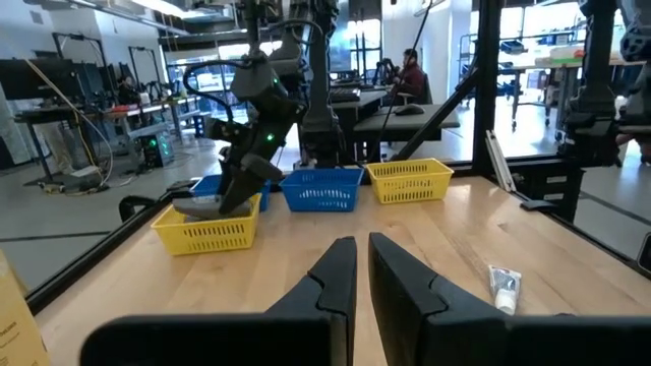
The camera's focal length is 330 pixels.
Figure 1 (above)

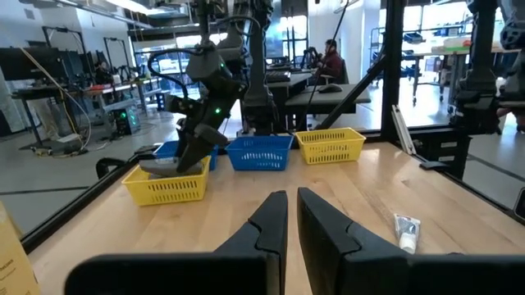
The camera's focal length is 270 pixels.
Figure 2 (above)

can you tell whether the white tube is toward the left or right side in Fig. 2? right
